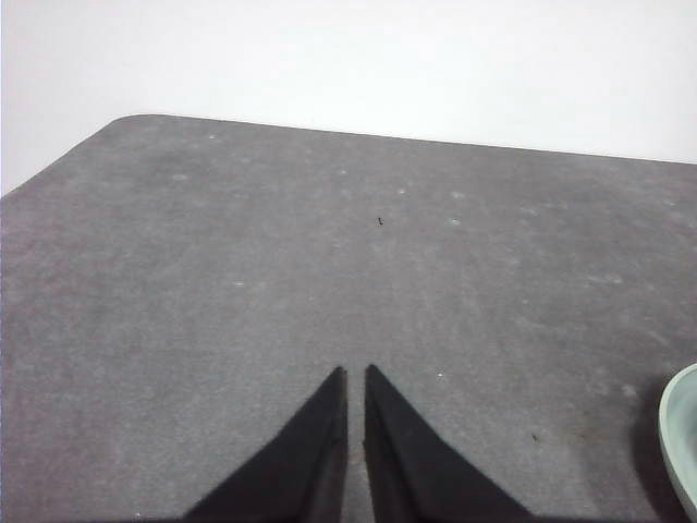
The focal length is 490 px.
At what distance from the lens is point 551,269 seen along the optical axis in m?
0.43

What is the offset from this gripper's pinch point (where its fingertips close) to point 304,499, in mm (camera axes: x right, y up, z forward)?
(-9, -5, -51)

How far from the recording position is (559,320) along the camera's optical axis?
0.37m

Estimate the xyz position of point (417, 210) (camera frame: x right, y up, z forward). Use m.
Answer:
(0.063, 0.053, 0.514)

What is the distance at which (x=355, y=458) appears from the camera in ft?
0.82

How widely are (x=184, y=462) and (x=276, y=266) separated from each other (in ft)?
0.60

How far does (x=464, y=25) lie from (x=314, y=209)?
34.6 centimetres

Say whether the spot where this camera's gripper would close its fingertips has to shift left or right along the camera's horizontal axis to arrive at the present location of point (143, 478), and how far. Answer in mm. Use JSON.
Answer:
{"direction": "left", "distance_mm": 99}

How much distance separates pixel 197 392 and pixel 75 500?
0.249 feet

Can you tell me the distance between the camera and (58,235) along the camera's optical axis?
15.80 inches

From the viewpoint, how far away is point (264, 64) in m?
0.66

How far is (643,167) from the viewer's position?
0.72 meters

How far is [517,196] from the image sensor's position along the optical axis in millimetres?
573

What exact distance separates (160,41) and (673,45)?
677 mm

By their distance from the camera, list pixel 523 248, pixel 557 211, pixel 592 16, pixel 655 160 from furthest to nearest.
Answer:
1. pixel 655 160
2. pixel 592 16
3. pixel 557 211
4. pixel 523 248

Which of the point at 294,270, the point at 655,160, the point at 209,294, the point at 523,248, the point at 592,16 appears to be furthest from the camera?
the point at 655,160

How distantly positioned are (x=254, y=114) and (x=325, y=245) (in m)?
0.35

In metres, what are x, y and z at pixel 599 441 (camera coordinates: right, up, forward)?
(0.134, -0.099, 0.275)

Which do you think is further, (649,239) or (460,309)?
(649,239)

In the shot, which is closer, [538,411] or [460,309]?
[538,411]

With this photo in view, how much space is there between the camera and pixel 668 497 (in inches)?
9.76

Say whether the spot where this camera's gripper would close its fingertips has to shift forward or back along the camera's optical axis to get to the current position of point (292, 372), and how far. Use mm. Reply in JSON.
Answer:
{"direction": "forward", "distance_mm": 174}

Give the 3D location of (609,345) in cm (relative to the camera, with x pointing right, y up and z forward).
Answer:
(17.8, -5.9, 35.1)

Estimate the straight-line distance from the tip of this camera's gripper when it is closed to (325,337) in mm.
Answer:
206

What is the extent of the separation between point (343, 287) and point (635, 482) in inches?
8.62

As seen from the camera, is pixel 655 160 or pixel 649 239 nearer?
pixel 649 239

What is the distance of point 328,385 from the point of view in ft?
0.36
